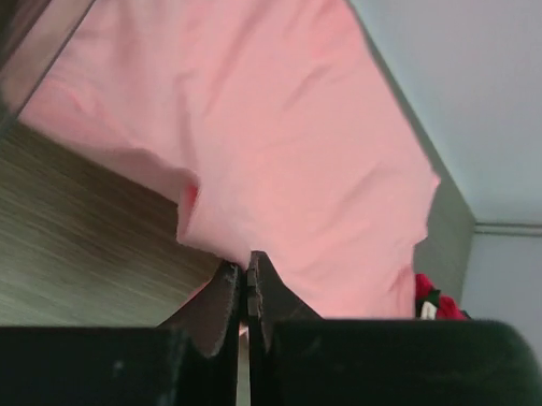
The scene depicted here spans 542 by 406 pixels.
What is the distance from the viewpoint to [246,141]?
0.31 metres

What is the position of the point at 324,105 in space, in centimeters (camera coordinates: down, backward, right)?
(-8.5, -37.2, 4.6)

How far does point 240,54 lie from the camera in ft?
0.99

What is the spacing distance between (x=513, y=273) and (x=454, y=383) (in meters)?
0.99

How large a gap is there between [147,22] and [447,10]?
0.43m

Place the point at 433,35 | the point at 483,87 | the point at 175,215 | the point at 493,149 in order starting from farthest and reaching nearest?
the point at 493,149 → the point at 483,87 → the point at 433,35 → the point at 175,215

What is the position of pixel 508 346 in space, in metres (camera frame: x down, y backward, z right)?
(0.012, -0.034, 0.019)

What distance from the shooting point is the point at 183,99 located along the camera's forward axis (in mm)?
270

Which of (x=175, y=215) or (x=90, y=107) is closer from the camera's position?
(x=90, y=107)

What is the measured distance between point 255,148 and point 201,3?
0.342ft

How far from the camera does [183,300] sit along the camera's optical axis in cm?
35.2

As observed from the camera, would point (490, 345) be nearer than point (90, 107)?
Yes

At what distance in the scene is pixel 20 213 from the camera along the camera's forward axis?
10.19 inches

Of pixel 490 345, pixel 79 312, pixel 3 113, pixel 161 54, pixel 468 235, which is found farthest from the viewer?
pixel 468 235

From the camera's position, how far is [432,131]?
0.75 metres

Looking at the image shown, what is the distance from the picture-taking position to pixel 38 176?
26.7cm

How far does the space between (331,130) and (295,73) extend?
2.40 inches

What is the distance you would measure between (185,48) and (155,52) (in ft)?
0.07

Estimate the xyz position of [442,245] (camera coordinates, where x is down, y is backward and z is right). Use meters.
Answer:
(0.079, -0.791, 0.318)

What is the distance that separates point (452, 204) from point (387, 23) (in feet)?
1.32

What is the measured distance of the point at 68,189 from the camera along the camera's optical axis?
28.1cm

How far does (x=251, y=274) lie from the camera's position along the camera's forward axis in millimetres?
117

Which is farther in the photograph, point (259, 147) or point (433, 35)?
point (433, 35)
